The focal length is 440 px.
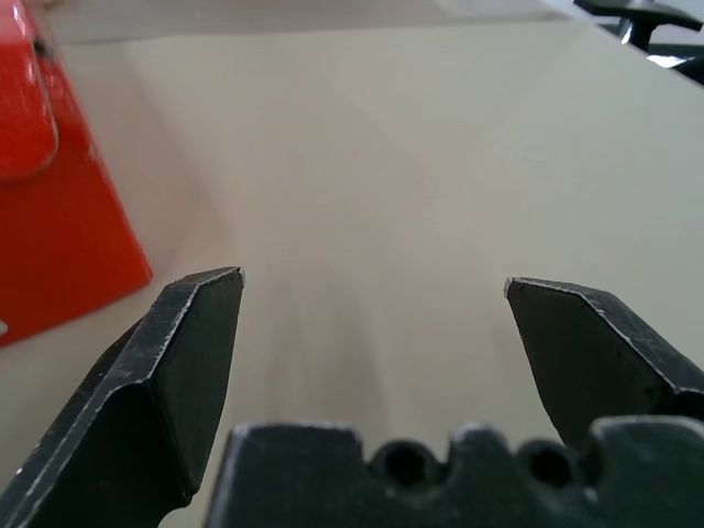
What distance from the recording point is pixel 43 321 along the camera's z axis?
0.126 metres

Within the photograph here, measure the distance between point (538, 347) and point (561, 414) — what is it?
1.4cm

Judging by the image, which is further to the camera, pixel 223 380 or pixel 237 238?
pixel 237 238

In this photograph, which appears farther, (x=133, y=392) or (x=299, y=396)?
(x=299, y=396)

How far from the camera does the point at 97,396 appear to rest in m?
0.056

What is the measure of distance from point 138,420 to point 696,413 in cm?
7.7

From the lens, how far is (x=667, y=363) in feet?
0.205

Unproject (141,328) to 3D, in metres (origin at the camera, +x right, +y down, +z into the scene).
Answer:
(-0.031, 0.010, 0.067)

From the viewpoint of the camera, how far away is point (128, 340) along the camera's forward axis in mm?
65

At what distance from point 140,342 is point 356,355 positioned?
7.6 cm

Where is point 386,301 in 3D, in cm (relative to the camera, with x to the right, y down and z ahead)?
(1.4, 1.2, 14.4)

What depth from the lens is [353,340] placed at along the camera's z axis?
0.439 feet

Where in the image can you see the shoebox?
[44, 199]

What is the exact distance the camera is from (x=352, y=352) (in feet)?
0.430

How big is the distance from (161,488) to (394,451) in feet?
0.117

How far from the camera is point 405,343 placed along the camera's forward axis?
13.3 cm

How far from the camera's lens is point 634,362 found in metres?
0.065
